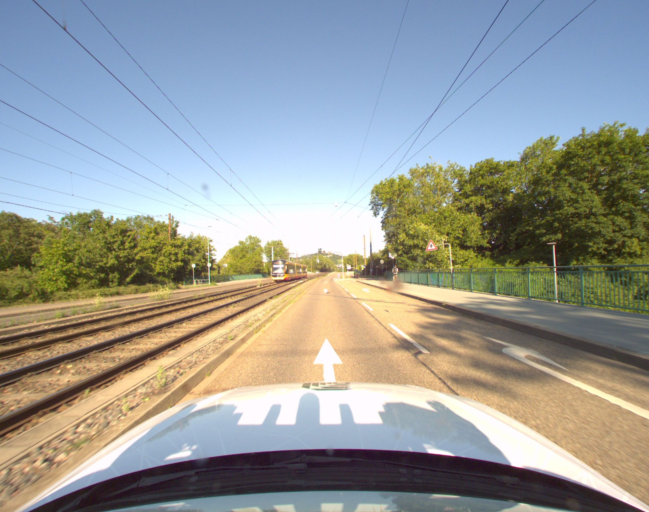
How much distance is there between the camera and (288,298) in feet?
50.1

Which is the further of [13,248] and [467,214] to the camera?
[13,248]

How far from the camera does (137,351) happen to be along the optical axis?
5.99 metres

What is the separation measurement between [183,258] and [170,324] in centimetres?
3774

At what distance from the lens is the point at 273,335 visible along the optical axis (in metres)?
7.00

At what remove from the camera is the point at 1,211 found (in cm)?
4611

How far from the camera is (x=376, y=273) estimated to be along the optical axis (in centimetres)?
7988

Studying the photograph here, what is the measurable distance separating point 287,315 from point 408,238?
25.2 meters

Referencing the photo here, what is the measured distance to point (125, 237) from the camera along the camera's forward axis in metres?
25.0

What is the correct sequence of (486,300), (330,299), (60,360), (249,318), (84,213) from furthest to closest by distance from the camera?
(84,213)
(330,299)
(486,300)
(249,318)
(60,360)

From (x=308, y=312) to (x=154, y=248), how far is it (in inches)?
1586

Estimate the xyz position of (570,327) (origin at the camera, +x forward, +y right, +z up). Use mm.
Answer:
(6563, 5484, -1587)

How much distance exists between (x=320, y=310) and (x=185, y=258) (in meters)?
39.9

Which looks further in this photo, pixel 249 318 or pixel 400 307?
pixel 400 307

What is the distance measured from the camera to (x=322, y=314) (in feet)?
34.5

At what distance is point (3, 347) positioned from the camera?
22.3ft

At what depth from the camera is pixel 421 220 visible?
39.3 meters

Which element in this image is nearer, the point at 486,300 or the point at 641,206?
the point at 486,300

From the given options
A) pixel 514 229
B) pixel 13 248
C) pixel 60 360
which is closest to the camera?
pixel 60 360

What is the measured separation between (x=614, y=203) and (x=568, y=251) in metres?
6.15

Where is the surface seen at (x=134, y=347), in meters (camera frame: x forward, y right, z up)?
(6.34, -4.17, -1.99)

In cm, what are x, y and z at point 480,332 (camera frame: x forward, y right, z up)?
(711, 377, -184)

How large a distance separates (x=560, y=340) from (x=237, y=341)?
21.9ft
